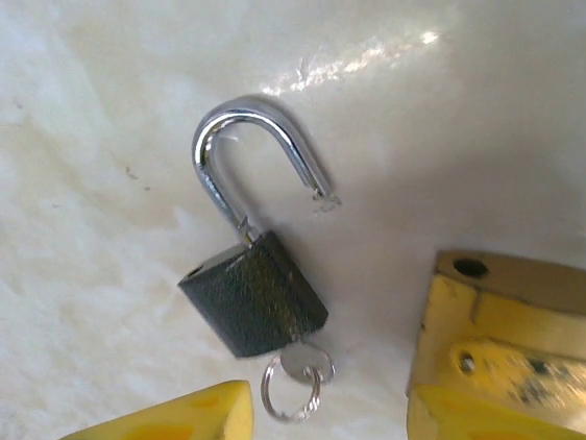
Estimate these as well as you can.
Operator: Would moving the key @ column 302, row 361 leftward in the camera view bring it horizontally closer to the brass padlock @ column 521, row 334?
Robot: No
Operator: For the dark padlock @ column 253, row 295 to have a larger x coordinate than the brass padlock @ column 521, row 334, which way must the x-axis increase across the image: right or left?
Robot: Left
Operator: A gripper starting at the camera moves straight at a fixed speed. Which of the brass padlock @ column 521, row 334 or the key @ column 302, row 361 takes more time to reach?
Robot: The key
